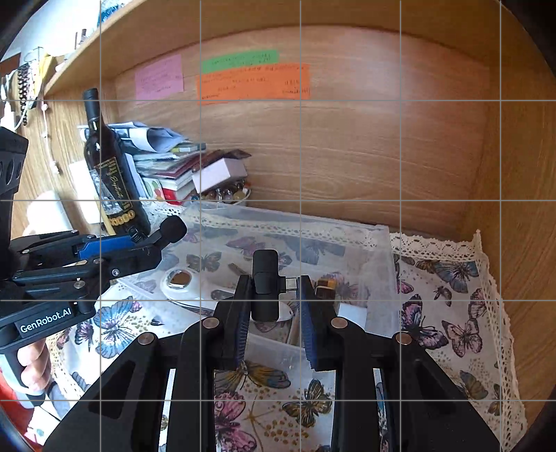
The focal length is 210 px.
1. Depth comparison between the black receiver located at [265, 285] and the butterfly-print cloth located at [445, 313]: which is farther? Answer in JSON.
{"answer": "butterfly-print cloth"}
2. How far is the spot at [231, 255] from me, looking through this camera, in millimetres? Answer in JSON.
{"answer_mm": 301}
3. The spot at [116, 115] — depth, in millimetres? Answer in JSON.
{"answer_mm": 378}
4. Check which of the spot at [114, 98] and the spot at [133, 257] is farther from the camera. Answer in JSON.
{"answer": "spot at [114, 98]"}
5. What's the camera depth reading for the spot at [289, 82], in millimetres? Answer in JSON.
{"answer_mm": 276}
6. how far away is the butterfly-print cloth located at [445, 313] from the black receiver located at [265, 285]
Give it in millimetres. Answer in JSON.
{"answer_mm": 240}
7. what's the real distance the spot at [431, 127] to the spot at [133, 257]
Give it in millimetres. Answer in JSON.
{"answer_mm": 400}
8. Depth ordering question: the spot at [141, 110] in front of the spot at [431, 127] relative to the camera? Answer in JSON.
{"answer": false}
